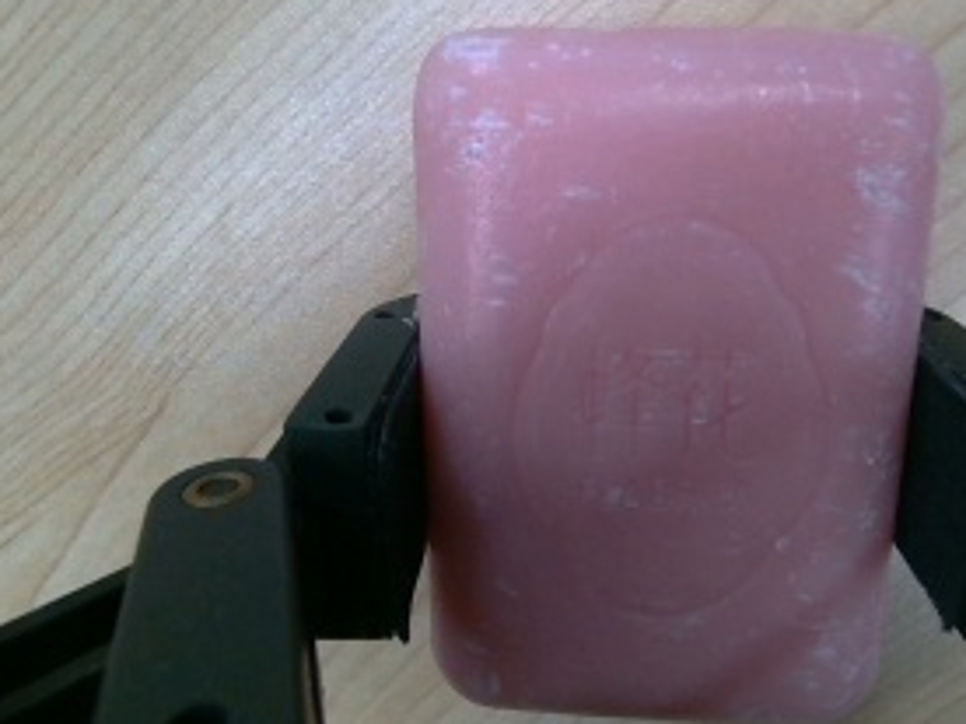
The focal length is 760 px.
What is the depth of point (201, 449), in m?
0.112
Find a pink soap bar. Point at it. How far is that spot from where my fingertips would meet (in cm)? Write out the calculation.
Where the fingertips would meet: at (635, 390), depth ≈ 11.4 cm
Pink soap bar: at (677, 176), depth ≈ 6.9 cm
Forward = object depth − fingertip depth = 6.9 − 11.4 = -4.5 cm
Right of the fingertips ≈ 0.0 cm
Down from the fingertips ≈ -2.2 cm
Total distance = √(forward² + right² + down²) = √((-4.5)² + 0.0² + (-2.2)²) = 5.0 cm
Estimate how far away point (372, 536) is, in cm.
7.2
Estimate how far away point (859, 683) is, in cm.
8.0
